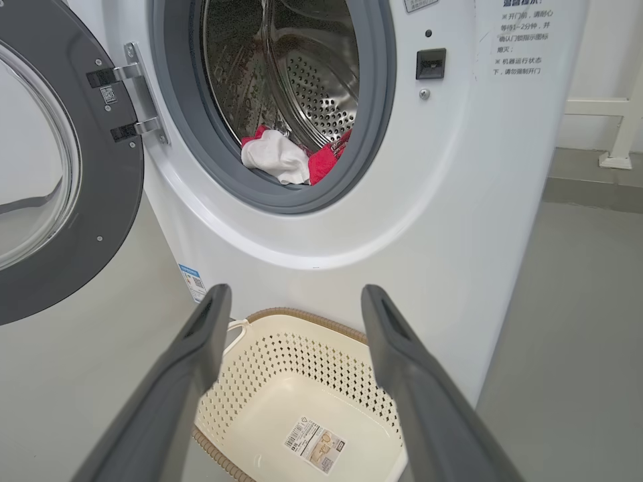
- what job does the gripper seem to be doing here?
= Moving laundry between washer and basket
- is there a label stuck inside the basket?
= Yes, there's a printed label on the bottom of the basket.
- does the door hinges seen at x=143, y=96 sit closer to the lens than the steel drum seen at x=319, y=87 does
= Yep
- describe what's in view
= A gripper is over a cream perforated basket in front of an open white front-loading washer with red and white fabric inside.
